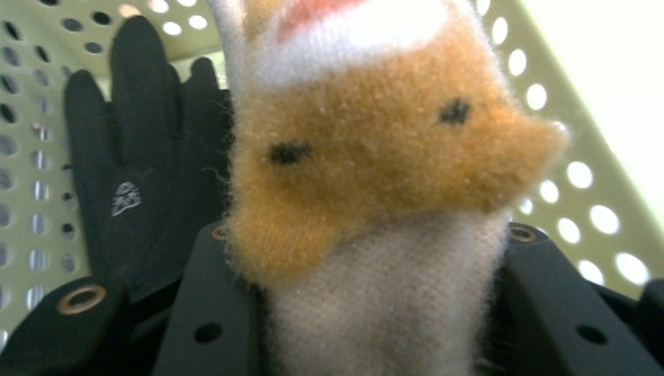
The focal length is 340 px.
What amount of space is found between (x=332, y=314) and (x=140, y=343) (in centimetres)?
3.7

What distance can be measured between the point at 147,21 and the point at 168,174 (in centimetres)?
9.8

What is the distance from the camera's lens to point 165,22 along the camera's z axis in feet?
0.616

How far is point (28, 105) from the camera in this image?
15.3 cm

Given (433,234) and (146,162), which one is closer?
(433,234)

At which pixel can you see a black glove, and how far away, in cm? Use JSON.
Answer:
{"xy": [133, 171], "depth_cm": 14.8}

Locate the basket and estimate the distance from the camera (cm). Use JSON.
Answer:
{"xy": [564, 195], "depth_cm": 11.5}

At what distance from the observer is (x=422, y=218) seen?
62 millimetres

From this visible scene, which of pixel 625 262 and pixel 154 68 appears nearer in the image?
pixel 625 262

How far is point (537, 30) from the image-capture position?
0.365ft

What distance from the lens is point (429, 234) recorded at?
0.205ft

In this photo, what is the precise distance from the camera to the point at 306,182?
2.41 inches

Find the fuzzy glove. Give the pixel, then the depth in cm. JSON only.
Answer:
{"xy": [376, 157], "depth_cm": 5.8}

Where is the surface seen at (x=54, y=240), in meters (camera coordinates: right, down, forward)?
(-0.121, 0.023, 0.146)

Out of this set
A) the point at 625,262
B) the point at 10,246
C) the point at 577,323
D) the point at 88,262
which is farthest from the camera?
the point at 88,262

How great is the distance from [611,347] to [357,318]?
1.53 inches

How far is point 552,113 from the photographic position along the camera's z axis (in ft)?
0.370

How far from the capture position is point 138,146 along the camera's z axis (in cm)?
15.3

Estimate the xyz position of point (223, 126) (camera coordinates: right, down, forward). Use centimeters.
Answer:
(-4.9, -2.8, 15.3)

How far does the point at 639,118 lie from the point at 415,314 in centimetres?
21.1
